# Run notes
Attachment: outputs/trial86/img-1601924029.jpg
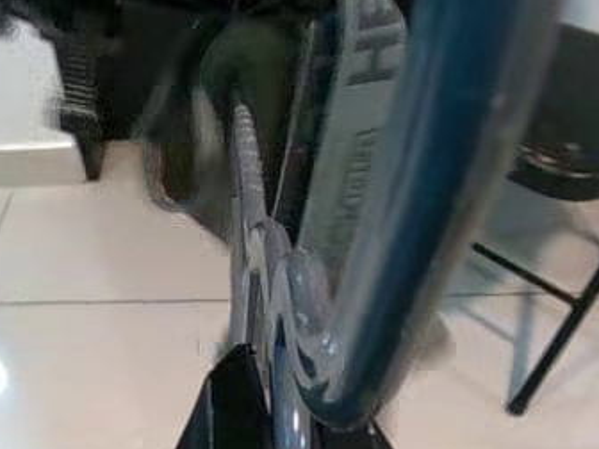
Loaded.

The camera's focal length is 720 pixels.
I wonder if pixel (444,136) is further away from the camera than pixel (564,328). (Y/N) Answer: N
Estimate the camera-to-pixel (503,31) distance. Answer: About 5.9 cm.
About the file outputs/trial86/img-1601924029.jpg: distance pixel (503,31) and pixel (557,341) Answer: Somewhere around 93.8 cm.
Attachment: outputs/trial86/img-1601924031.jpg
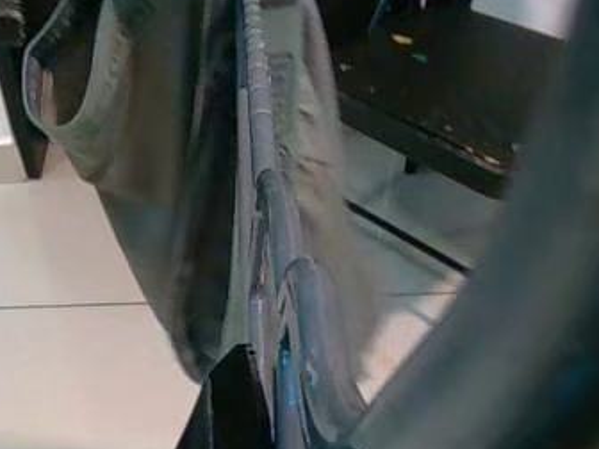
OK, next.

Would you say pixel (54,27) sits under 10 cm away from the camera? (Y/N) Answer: N
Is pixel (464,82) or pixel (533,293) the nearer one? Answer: Pixel (533,293), by the look of it.
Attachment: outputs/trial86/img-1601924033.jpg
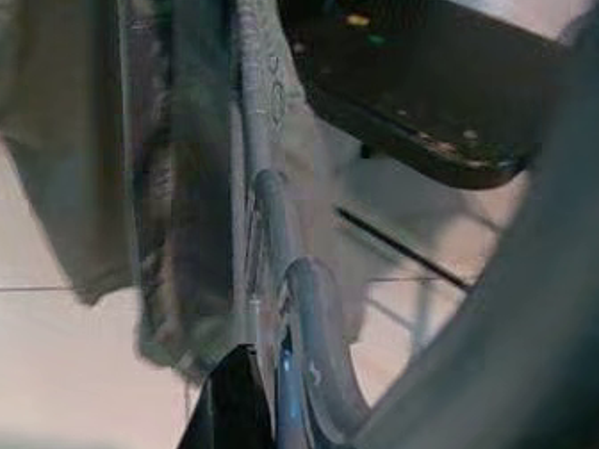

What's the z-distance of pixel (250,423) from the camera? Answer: The depth is 7.9 cm.
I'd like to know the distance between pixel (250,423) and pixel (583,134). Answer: Estimated: 4.4 cm.
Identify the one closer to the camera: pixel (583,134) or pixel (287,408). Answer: Pixel (583,134) sits closer.
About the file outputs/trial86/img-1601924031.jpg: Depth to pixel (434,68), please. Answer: I'd say 94.6 cm.
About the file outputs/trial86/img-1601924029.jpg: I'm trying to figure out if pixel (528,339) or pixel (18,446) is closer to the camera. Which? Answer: That would be pixel (18,446).
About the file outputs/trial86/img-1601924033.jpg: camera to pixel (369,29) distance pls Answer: 94.6 cm from the camera.
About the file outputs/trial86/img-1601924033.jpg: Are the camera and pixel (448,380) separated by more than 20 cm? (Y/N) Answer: N
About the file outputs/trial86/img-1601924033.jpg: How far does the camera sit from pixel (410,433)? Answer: Roughly 6.8 cm from the viewpoint.
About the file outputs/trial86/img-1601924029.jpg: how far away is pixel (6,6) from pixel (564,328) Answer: About 85.8 cm, straight-line.
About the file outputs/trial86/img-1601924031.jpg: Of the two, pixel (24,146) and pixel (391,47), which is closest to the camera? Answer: Closer: pixel (391,47)
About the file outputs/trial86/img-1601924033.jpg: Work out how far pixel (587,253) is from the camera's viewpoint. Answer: Roughly 6.0 cm from the viewpoint.
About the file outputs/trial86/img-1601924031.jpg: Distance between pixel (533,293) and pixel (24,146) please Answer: It comes to 126.0 cm.
